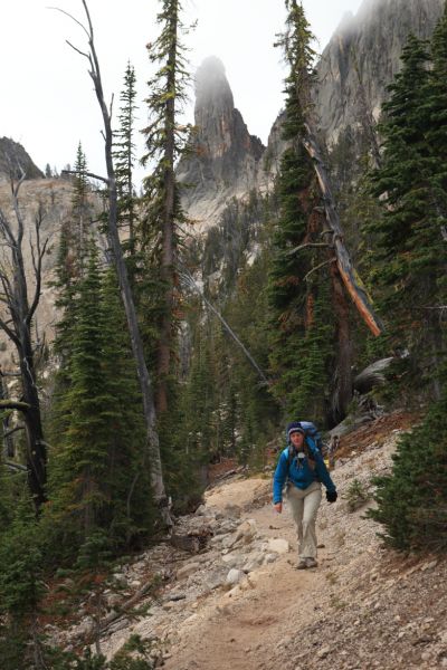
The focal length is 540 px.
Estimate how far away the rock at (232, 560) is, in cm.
907.8
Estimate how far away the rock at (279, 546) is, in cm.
854.7
